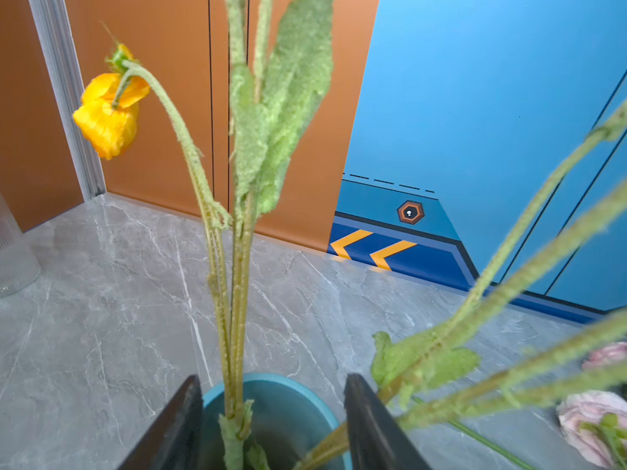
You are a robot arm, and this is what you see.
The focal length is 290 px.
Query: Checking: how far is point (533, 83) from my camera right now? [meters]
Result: Around 0.440 m.
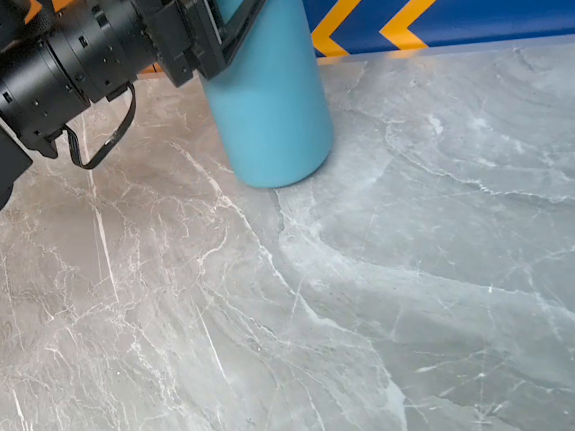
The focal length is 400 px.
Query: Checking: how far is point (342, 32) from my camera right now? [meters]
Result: Around 0.511 m.
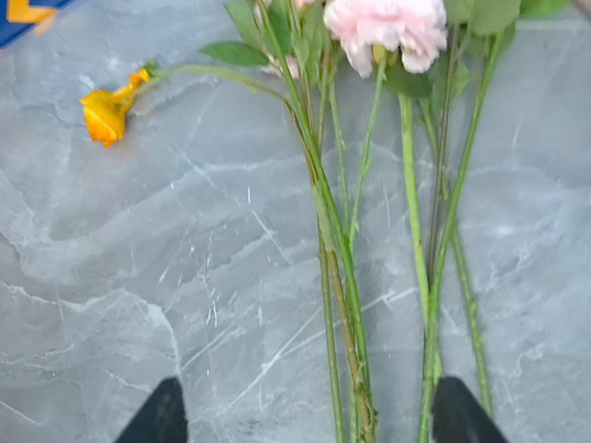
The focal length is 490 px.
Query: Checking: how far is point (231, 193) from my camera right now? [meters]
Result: Around 0.389 m.
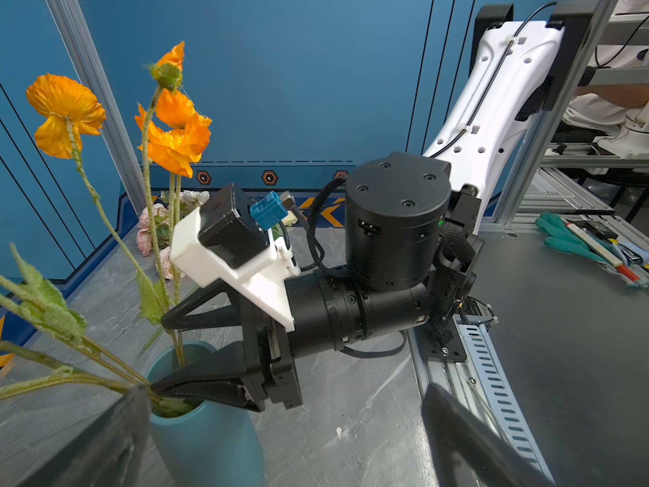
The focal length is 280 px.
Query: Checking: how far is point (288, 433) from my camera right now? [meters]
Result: Around 0.397 m.
